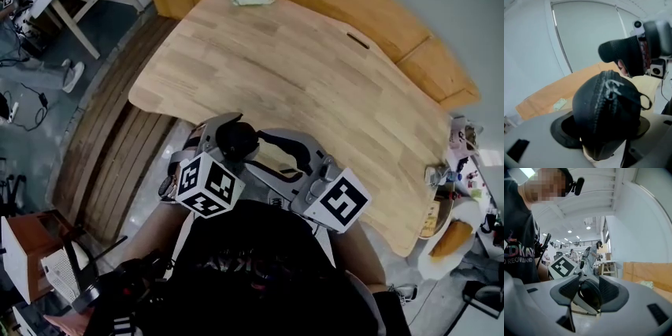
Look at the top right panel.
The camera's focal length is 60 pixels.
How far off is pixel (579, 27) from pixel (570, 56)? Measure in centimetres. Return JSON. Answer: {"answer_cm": 55.6}
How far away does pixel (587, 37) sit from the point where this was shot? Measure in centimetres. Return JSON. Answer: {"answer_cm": 82.6}
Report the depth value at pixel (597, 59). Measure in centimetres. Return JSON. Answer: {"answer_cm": 99.4}
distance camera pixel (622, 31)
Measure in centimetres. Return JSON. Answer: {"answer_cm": 95.9}
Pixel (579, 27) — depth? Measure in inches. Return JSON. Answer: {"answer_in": 29.0}
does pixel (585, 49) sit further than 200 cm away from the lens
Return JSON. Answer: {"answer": false}
